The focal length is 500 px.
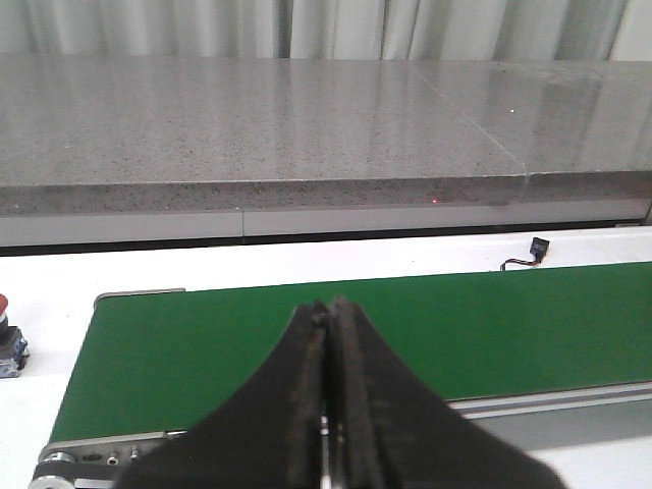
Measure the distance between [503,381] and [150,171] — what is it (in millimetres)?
457

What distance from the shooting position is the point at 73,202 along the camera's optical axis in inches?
23.17

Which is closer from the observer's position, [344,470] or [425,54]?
[344,470]

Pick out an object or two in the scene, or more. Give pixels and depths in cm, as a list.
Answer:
- green belt (489,326): 44.1 cm

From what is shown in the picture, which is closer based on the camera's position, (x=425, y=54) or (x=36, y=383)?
(x=36, y=383)

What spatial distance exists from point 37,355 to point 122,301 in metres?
0.114

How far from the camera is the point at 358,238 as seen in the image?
2.247 feet

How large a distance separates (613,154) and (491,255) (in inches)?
9.90

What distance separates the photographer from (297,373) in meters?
0.083

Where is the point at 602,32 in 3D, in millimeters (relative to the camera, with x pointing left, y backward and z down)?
(-691, -1262, -475)

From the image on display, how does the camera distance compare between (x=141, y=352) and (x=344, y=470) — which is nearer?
(x=344, y=470)

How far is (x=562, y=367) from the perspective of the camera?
40.4 cm

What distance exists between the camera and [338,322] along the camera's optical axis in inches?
4.15

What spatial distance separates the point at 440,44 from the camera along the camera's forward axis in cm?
120.6

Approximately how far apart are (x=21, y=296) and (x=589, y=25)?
1.332 m

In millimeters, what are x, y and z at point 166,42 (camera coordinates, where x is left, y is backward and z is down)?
(351, -1100, -393)

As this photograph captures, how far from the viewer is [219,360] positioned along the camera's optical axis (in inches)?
15.66

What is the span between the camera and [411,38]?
1176 mm
